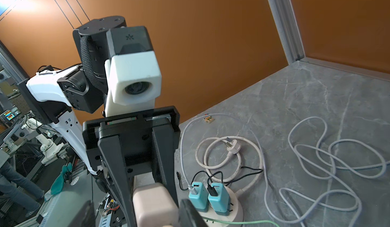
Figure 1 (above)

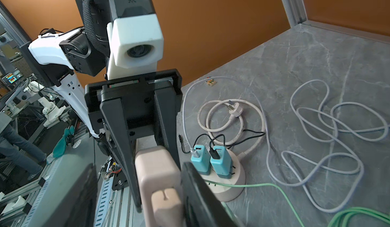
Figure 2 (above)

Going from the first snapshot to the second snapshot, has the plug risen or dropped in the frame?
risen

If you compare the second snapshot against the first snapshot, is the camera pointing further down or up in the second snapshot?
down

